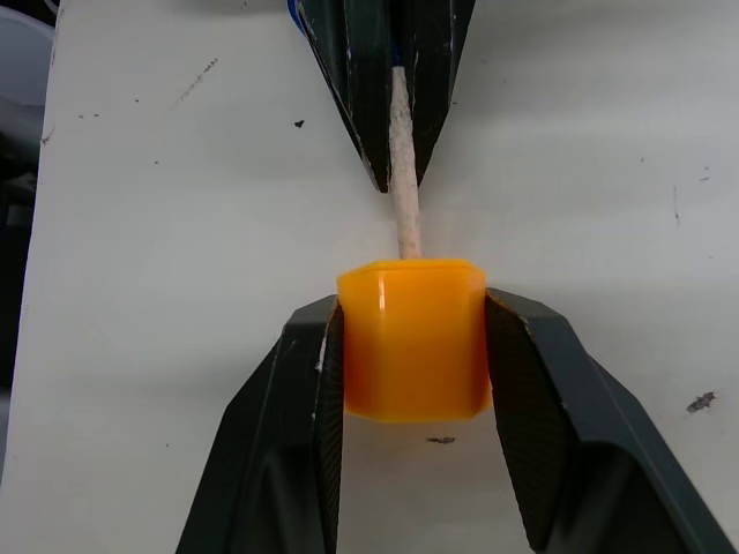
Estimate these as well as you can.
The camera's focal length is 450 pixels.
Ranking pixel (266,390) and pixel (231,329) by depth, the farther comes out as pixel (231,329).
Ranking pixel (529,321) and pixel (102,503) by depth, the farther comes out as pixel (102,503).
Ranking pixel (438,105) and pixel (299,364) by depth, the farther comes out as pixel (438,105).
